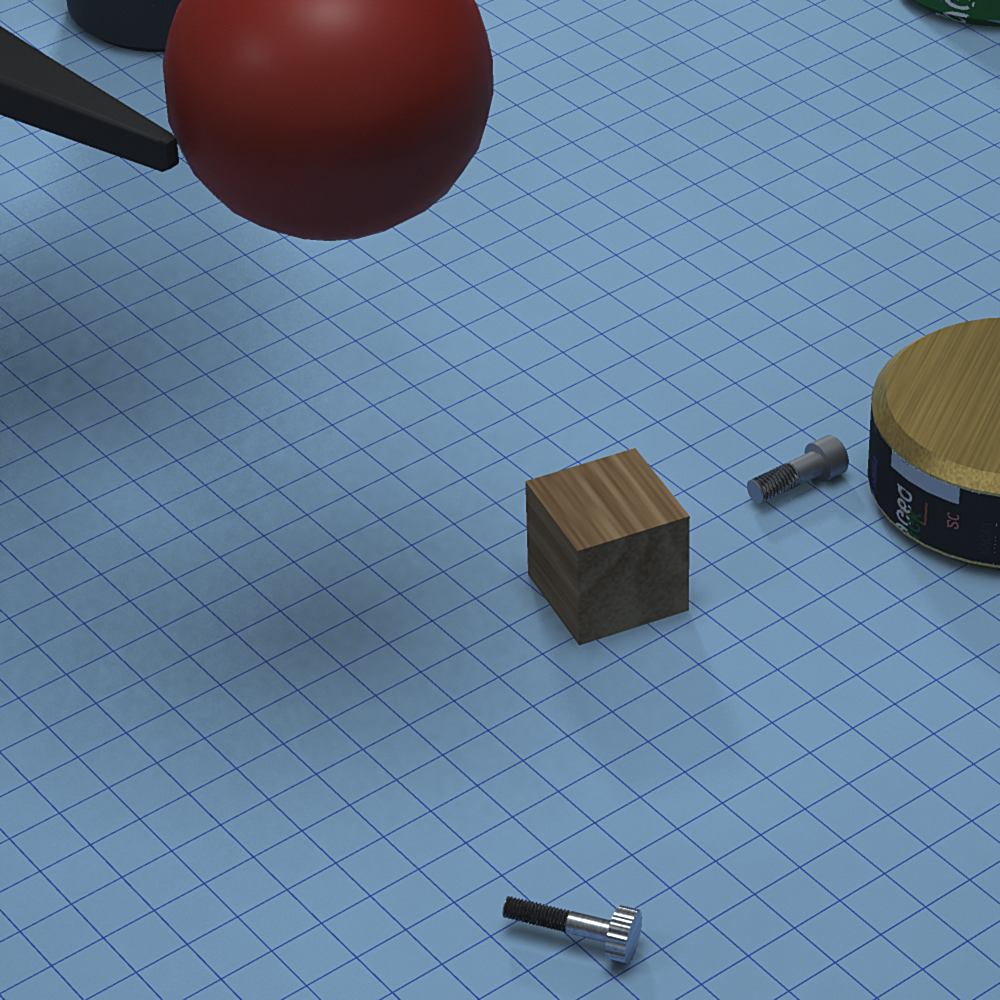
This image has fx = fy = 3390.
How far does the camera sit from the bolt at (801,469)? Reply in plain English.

Looks like 100.6 cm.

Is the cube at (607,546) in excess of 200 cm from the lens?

no

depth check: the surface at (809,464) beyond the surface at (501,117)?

no

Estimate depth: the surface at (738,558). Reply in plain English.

Somewhere near 98.9 cm.

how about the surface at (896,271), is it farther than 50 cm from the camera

yes

